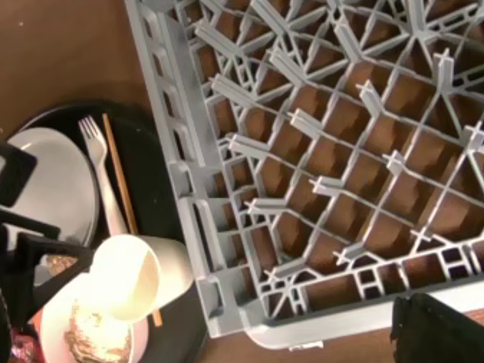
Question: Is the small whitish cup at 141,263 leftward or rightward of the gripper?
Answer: It's left for the small whitish cup at 141,263.

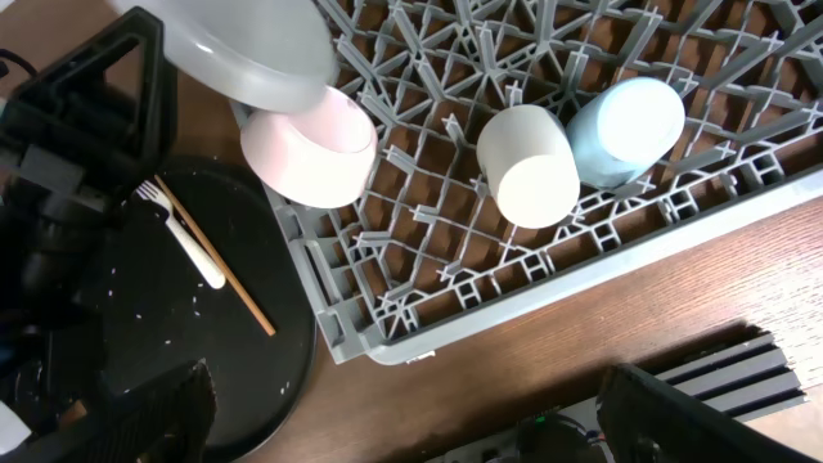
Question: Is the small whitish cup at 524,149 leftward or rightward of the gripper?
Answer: It's right for the small whitish cup at 524,149.

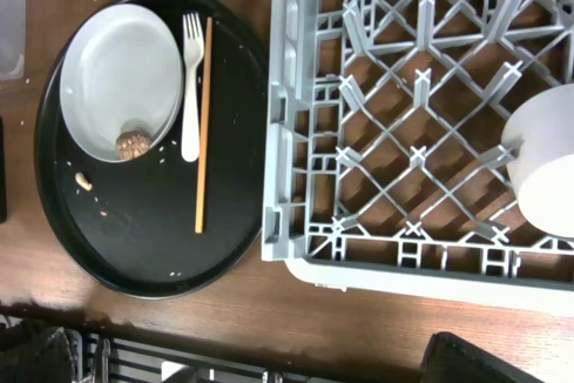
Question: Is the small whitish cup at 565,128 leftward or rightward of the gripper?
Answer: It's right for the small whitish cup at 565,128.

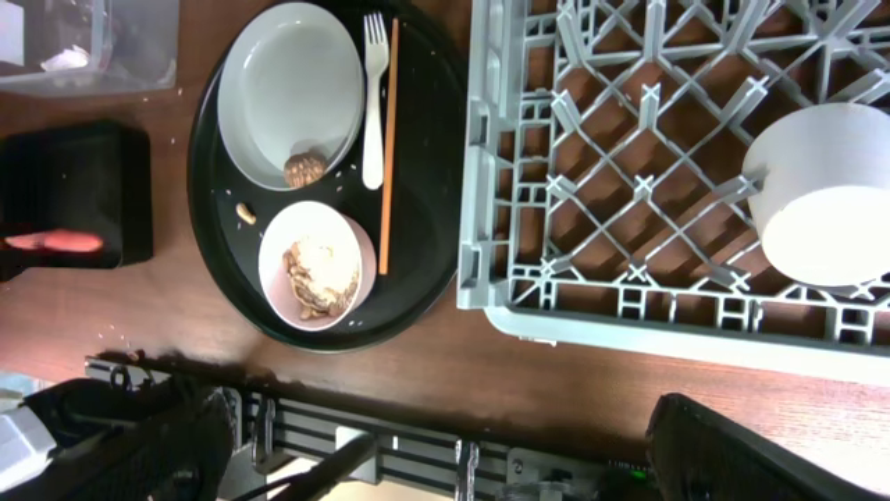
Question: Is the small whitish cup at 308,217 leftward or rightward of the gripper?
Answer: It's left for the small whitish cup at 308,217.

